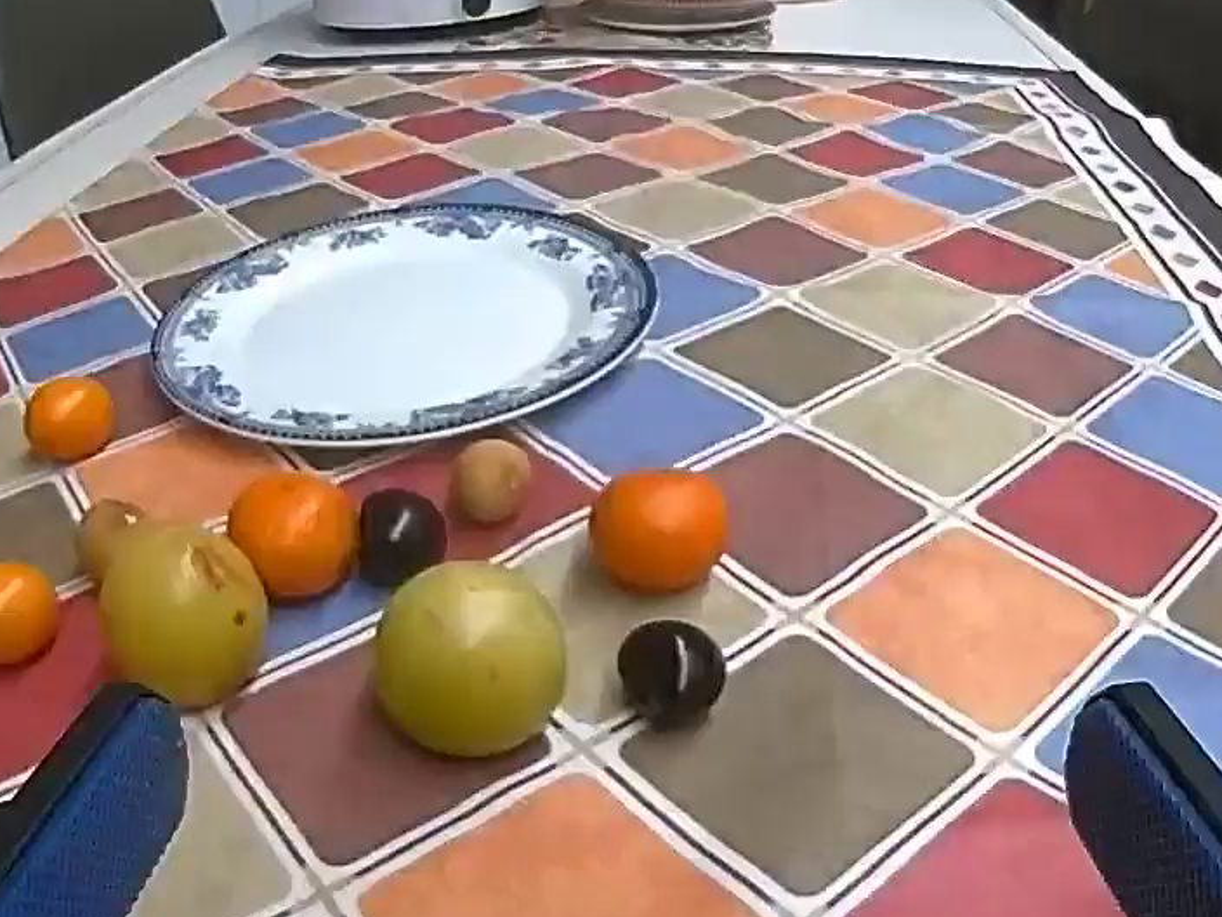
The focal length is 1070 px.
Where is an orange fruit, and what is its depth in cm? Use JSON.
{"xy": [655, 520], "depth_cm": 29.6}
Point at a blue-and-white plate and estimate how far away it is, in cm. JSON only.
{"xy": [384, 323], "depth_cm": 46.0}
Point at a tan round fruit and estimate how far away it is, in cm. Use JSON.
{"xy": [181, 598], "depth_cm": 25.3}
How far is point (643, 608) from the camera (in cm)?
30.7
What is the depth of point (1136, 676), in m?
0.273
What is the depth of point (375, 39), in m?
0.994
